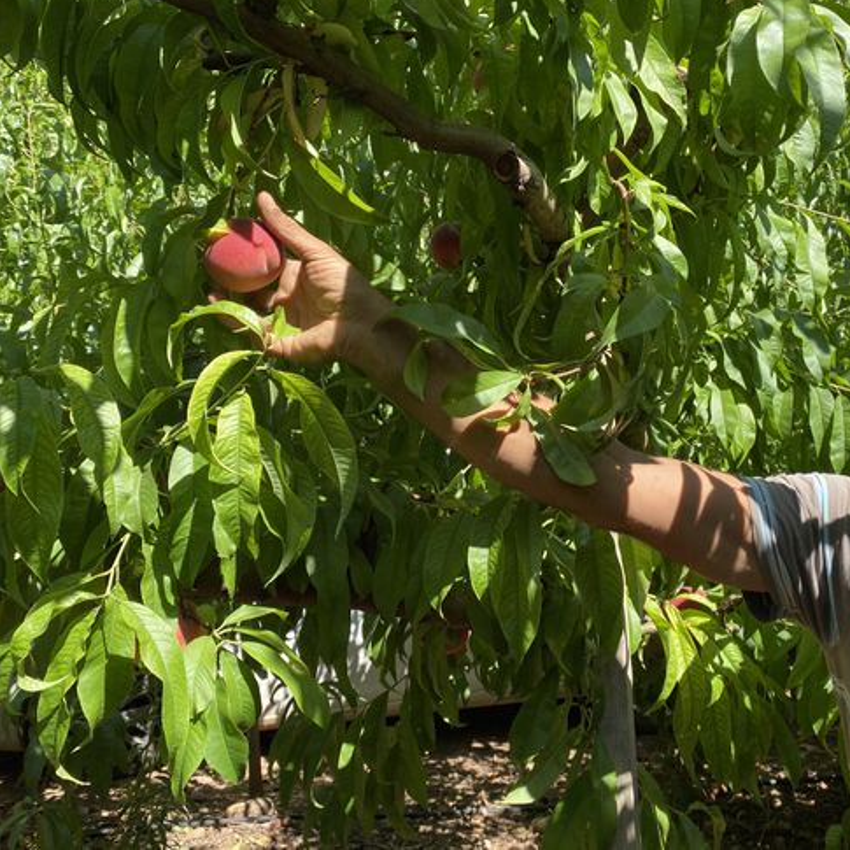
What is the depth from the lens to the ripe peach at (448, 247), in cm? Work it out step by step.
Edges: (448, 223), (448, 270)
True size across the view ≈ 6.3 cm
Size in the image = 270 - 223 = 47 px
Focal length ≈ 1350 px
Depth = focal length * true size / size in the image = 1350 * 6.3 / 47 = 181.0 cm
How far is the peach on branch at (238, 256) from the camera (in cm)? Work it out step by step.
Edges: (203, 256), (283, 256)
True size across the view ≈ 8.2 cm
Size in the image = 283 - 203 = 80 px
Depth = focal length * true size / size in the image = 1350 * 8.2 / 80 = 138.4 cm
